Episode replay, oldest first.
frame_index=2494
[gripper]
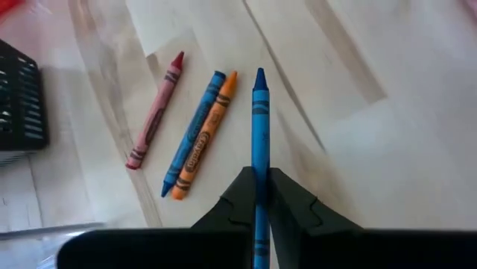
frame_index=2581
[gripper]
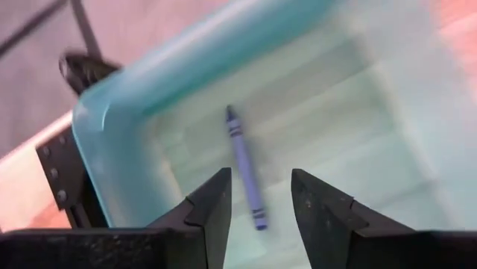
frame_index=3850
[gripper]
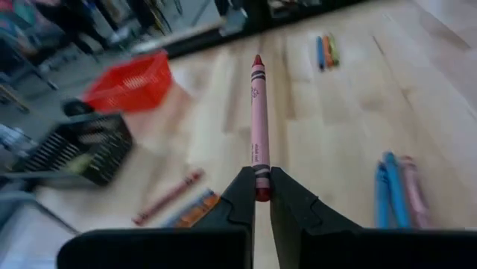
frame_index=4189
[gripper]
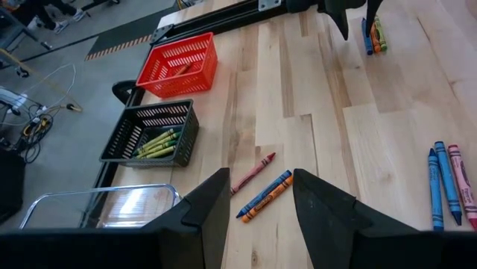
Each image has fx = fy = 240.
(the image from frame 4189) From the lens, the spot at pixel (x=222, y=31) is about 569 millimeters away.
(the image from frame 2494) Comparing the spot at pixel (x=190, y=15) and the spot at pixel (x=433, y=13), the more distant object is the spot at pixel (x=190, y=15).
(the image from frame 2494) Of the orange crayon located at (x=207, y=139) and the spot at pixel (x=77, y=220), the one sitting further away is the spot at pixel (x=77, y=220).
